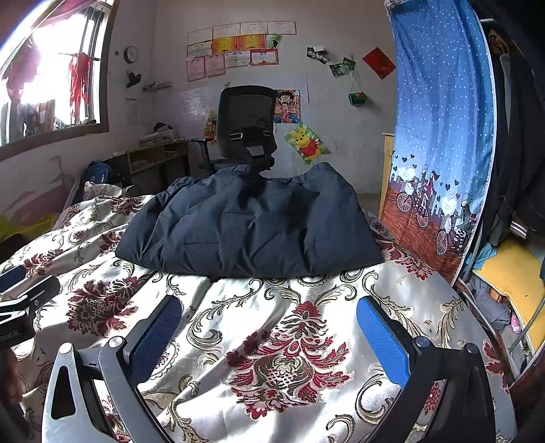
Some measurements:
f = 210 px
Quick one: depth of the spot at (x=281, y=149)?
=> Its depth is about 200 centimetres.
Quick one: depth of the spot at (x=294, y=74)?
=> Its depth is about 162 centimetres.
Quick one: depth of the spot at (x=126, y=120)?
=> Its depth is about 129 centimetres.
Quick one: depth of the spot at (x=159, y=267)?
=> Its depth is about 37 centimetres.
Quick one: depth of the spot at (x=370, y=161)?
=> Its depth is about 202 centimetres.
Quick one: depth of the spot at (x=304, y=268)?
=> Its depth is about 33 centimetres.
